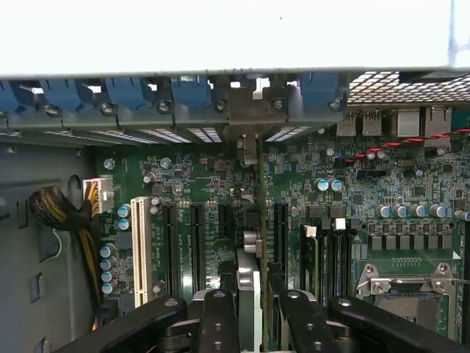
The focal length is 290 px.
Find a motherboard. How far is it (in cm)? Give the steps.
Location: (368, 227)
Opposite edges: (101, 224), (464, 237)
Span in the image = √((464 - 101)² + (237 - 224)²) = 363 px
Actual span ≈ 27.2 cm
Distance from the camera = focal length × actual span / span in the image = 290 × 27.2 / 363 = 21.7 cm
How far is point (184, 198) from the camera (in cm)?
21.3
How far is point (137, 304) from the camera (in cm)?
20.4
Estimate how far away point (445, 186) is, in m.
0.21
